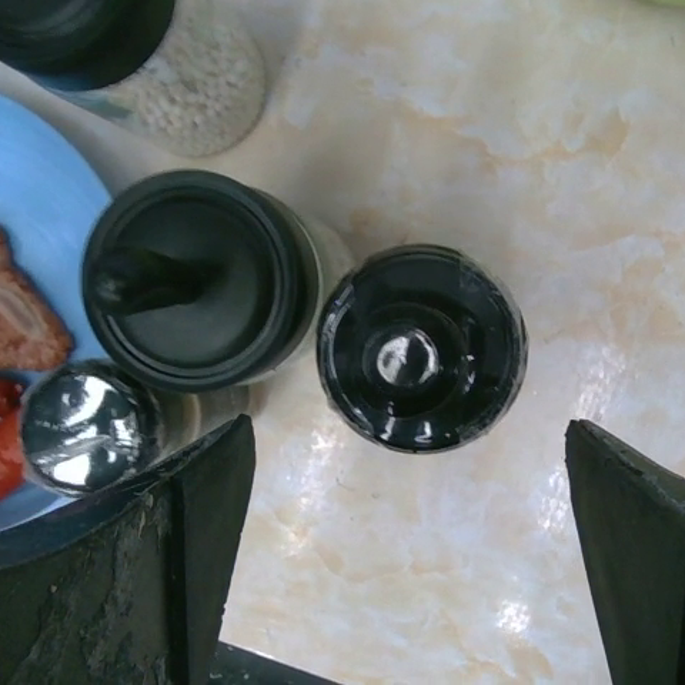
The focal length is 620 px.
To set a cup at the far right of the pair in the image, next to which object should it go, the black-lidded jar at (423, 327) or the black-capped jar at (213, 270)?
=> the black-lidded jar
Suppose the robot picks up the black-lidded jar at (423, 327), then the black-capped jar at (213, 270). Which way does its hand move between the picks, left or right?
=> left
